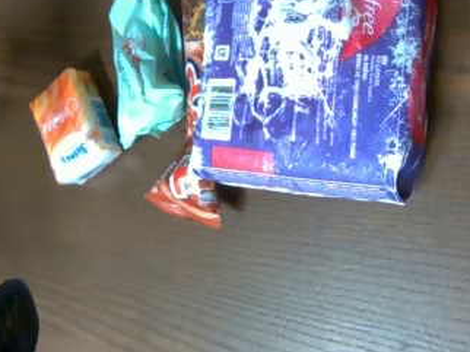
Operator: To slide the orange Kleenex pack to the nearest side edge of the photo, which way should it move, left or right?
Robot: Left.
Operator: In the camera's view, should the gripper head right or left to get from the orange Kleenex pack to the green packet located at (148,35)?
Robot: Right.
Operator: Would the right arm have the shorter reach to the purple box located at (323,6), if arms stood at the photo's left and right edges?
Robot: Yes.
